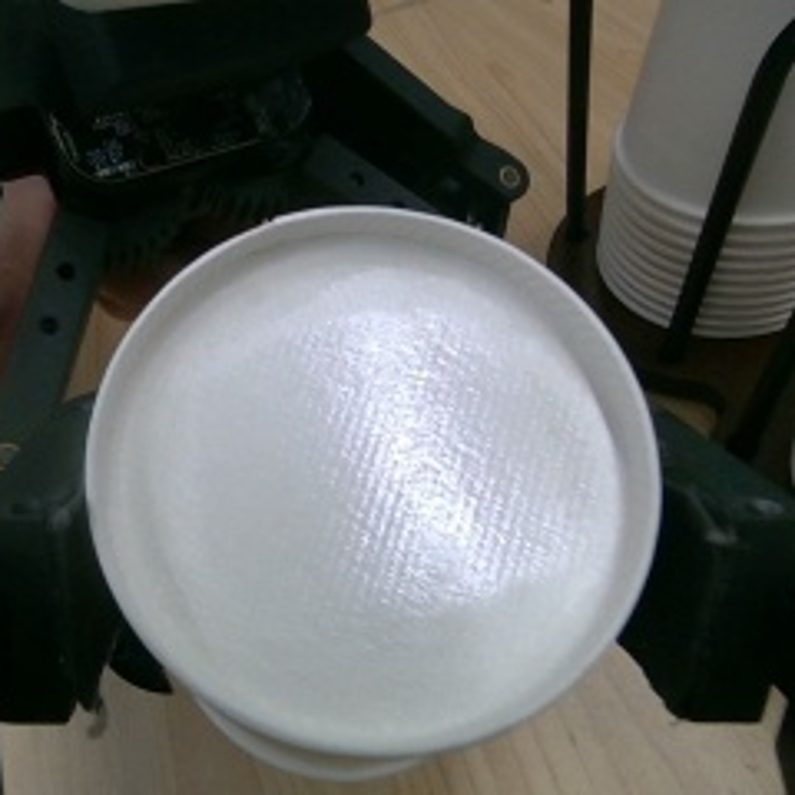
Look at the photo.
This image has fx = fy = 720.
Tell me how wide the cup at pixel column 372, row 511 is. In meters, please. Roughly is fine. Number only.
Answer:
0.06
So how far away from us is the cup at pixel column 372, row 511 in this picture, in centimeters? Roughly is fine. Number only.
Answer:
7
